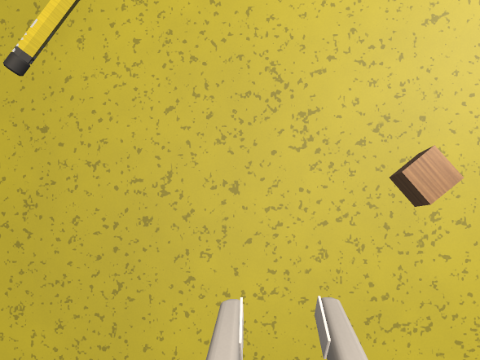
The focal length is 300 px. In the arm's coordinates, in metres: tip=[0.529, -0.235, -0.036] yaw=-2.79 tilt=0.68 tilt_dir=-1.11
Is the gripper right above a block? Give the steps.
Block: at (426, 177)
Spot straight below the gripper: (279, 283)
Error right in the image: about 0.070 m
Error up in the image: about 0.053 m
Image right, in the arm's axes = (cos(yaw), sin(yaw)) = (cos(-2.79), sin(-2.79)) = (-0.939, -0.344)
Image up, in the arm's axes = (-sin(yaw), cos(yaw)) = (0.344, -0.939)
Move = error right * image right + error up * image up = 0.070 * (-0.939, -0.344) + 0.053 * (0.344, -0.939) = (-0.047, -0.074) m
Goal = tip + move = (0.529, -0.235) + (-0.047, -0.074) = (0.482, -0.309) m
Length of the move = sqrt((-0.047)^2 + (-0.074)^2) = 0.088 m
Lined up (within 0.02 m)? 0.088 >= 0.02, so no
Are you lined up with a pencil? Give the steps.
Pencil: at (40, 32)
Spot straight below the gripper: (279, 283)
Error right in the image: about -0.132 m
Error up in the image: about 0.142 m
Image right, in the arm's axes = (cos(yaw), sin(yaw)) = (cos(-2.79), sin(-2.79)) = (-0.939, -0.344)
Image up, in the arm's axes = (-sin(yaw), cos(yaw)) = (0.344, -0.939)
Move = error right * image right + error up * image up = -0.132 * (-0.939, -0.344) + 0.142 * (0.344, -0.939) = (0.173, -0.088) m
Goal = tip + move = (0.529, -0.235) + (0.173, -0.088) = (0.702, -0.323) m
Length of the move = sqrt(0.173^2 + (-0.088)^2) = 0.194 m
Lined up (within 0.02 m)? 0.194 >= 0.02, so no
